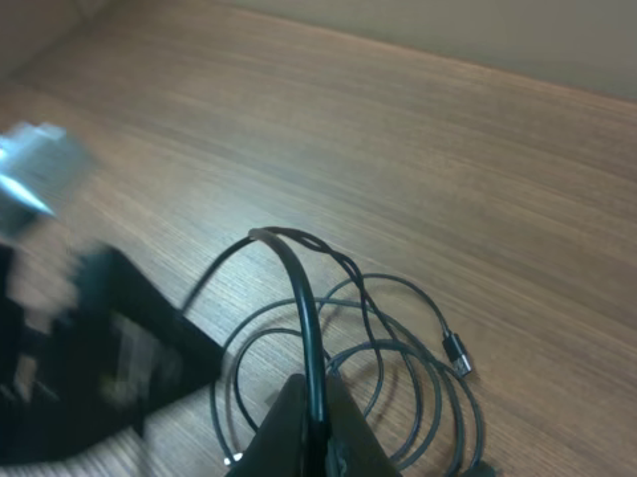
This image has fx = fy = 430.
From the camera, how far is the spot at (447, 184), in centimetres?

Roughly 41.0 centimetres.

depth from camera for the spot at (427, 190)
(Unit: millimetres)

Approximately 410 millimetres.

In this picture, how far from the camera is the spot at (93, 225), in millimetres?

The depth is 470 millimetres.

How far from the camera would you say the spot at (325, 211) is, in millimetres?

420 millimetres.

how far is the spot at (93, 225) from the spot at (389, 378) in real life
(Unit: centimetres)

Approximately 35.4 centimetres.

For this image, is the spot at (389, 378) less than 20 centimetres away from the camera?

no

